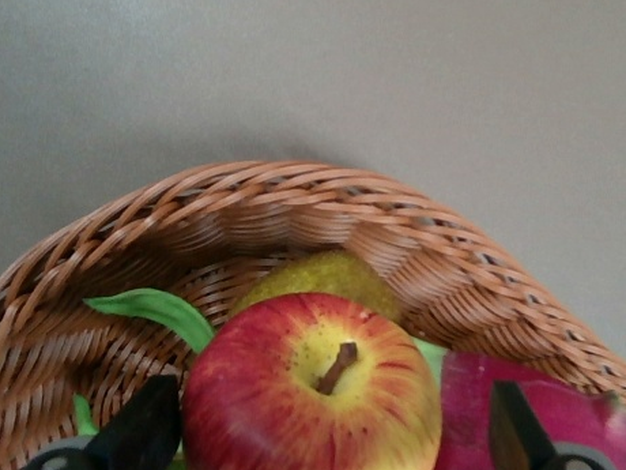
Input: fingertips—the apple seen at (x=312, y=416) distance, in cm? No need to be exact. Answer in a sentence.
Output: Measured at the fingertips, my distance to the apple seen at (x=312, y=416) is 4cm.
